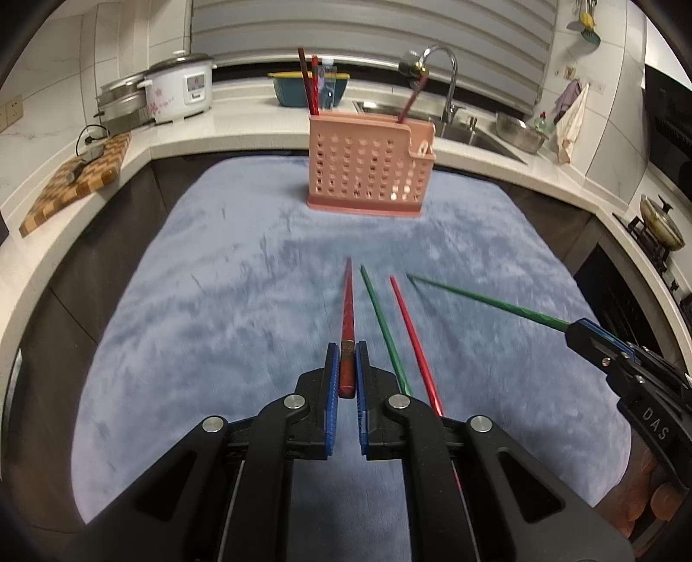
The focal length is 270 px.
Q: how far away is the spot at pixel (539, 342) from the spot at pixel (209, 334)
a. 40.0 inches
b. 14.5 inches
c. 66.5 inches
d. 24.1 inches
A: b.
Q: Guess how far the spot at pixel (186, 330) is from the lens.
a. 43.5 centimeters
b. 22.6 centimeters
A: b.
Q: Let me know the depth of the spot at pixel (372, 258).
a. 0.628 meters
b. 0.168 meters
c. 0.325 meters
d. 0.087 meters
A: c.
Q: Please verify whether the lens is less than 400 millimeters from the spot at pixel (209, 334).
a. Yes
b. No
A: a.
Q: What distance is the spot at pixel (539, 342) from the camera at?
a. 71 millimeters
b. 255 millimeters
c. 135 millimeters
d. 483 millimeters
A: b.
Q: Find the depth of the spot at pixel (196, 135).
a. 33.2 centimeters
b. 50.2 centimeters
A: b.
